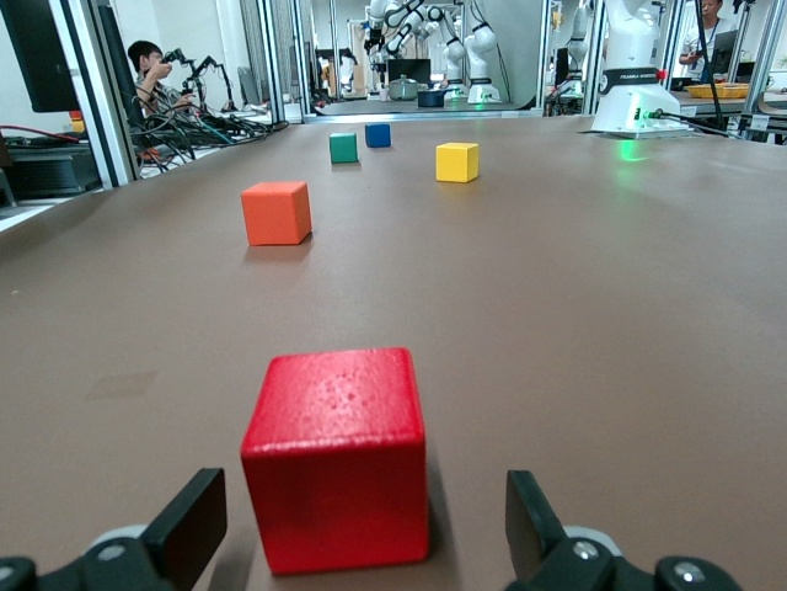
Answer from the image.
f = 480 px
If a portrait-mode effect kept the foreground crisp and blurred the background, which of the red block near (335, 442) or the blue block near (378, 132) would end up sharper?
the red block

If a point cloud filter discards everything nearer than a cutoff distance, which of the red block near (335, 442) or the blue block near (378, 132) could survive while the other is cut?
the blue block

